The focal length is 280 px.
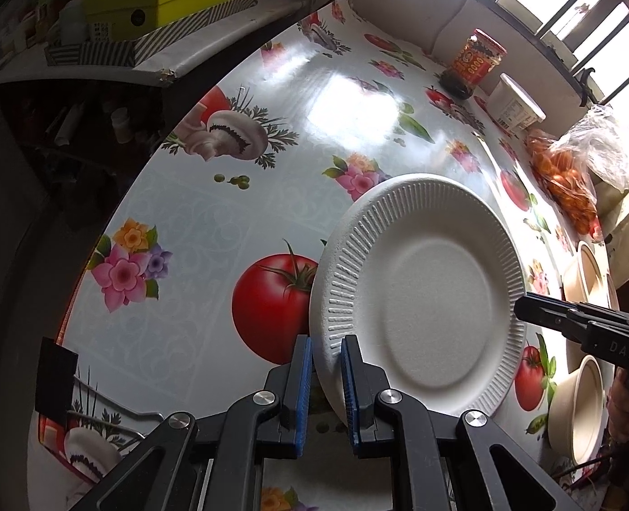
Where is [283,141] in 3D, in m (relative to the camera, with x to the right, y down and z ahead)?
(-0.025, -0.092, 0.210)

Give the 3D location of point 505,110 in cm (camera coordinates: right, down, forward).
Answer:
(34.9, -27.9, 37.2)

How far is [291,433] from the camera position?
0.216 ft

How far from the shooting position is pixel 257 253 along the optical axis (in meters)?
0.167

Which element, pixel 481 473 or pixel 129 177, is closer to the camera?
pixel 481 473

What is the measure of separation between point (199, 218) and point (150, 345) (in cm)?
8.3

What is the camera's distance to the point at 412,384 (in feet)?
0.459

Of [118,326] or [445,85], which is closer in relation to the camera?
[118,326]

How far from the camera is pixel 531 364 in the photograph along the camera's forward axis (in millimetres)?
199

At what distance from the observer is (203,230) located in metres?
0.163

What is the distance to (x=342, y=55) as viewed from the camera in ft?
1.027

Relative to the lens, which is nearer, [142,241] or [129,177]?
[142,241]

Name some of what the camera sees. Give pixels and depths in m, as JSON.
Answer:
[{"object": "plate", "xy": [420, 296], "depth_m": 0.155}]

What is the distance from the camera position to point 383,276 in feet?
0.495

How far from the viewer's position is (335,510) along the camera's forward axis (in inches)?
4.46

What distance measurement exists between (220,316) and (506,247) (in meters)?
0.203

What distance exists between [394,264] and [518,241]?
0.726 feet

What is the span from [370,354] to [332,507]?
10.3 cm
